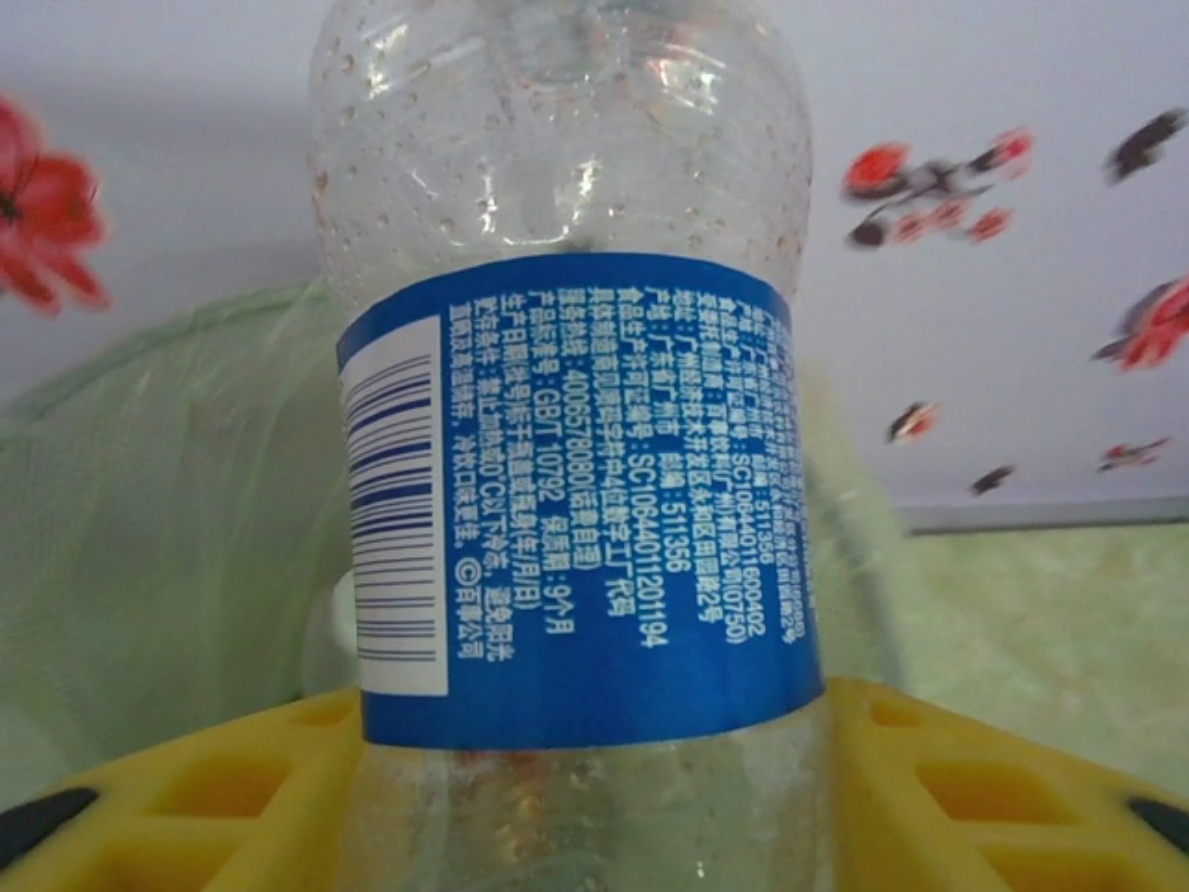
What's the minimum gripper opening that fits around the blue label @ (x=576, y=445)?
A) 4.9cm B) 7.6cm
A) 4.9cm

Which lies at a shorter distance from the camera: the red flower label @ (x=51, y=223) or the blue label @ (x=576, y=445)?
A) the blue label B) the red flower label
A) the blue label

